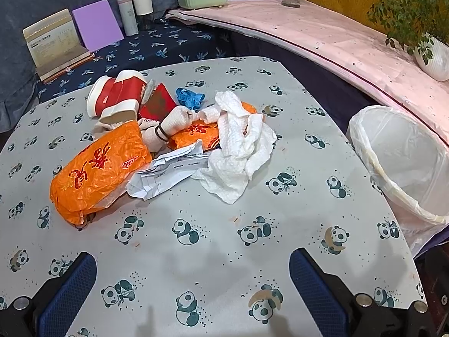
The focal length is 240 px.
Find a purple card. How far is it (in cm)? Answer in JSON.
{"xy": [94, 19], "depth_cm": 75.3}
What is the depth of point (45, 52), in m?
0.70
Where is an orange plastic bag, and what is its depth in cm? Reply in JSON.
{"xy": [92, 181], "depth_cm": 25.3}
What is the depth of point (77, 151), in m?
0.36
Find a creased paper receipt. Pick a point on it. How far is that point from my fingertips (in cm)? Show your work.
Where the fingertips would meet: pixel (190, 244), depth ≈ 13.1 cm
Creased paper receipt: pixel (169, 169), depth ≈ 27.1 cm
Ahead = object depth - fingertip depth = 27.1 - 13.1 = 14.0 cm
Right of the fingertips ≈ -2.4 cm
Down from the fingertips ≈ -4.9 cm
Distance = sqrt(ahead^2 + right^2 + down^2) = sqrt(14.0^2 + (-2.4)^2 + (-4.9)^2) = 15.0 cm
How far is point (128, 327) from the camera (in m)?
0.19
